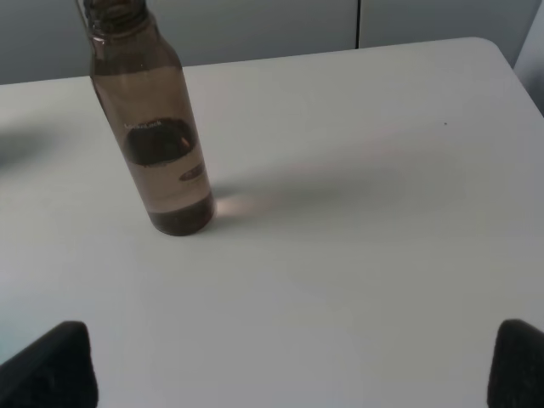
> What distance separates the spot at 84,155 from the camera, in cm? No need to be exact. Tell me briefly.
Close to 56 centimeters.
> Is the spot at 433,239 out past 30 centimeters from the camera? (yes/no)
yes
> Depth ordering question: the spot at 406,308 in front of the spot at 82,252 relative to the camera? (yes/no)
yes
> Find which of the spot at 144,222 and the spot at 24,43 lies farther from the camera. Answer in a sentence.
The farther one is the spot at 24,43.
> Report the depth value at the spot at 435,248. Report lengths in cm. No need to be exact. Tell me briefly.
Roughly 45 centimeters from the viewpoint.
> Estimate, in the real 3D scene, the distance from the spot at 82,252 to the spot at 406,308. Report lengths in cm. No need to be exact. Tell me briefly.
About 29 centimeters apart.
